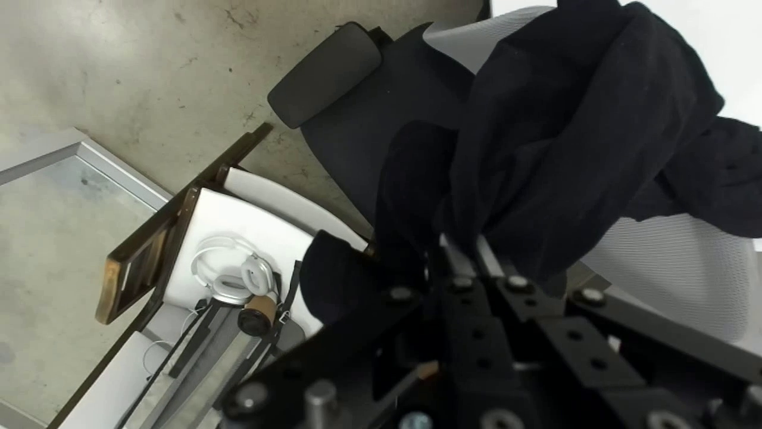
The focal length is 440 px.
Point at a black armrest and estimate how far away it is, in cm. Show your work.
Position in the image: (324, 74)
Edge pixels: (277, 114), (369, 37)
Span in the image = √((369 - 277)² + (114 - 37)²) = 120 px
Real span ≈ 22.6 cm
Depth = focal length × real span / span in the image = 440 × 22.6 / 120 = 82.9 cm
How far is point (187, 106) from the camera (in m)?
1.495
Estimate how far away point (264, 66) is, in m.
1.395
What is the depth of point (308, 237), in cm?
104.8
